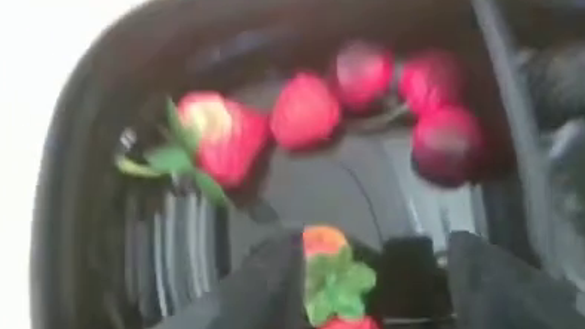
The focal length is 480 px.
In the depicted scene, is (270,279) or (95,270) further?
(95,270)

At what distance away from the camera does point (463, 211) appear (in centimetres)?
17.1

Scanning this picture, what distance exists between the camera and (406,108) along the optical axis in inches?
6.69

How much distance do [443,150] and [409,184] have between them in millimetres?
24

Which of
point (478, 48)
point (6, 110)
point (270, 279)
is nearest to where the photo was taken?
point (270, 279)

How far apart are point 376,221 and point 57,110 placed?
0.113 m

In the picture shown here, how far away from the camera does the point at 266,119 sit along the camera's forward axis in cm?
17.7

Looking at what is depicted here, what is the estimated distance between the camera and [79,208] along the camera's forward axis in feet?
0.534

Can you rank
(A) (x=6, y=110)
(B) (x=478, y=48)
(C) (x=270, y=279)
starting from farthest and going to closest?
(A) (x=6, y=110), (B) (x=478, y=48), (C) (x=270, y=279)

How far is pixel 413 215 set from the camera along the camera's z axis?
174mm

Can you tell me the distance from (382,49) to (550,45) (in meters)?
0.058

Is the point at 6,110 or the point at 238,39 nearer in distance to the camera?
the point at 238,39

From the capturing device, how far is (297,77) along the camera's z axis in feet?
0.568

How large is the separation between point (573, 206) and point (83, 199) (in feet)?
0.546

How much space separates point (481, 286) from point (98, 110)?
13.2 centimetres

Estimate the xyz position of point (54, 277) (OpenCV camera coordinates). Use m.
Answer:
(-0.073, 0.035, 0.155)

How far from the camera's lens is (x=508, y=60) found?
144 mm

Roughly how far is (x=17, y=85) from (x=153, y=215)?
99 millimetres

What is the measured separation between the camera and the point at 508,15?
0.492 ft

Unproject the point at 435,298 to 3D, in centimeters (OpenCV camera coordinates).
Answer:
(5.0, 4.7, 16.4)

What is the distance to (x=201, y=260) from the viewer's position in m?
0.181

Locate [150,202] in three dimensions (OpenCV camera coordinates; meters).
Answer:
(-0.051, 0.014, 0.180)
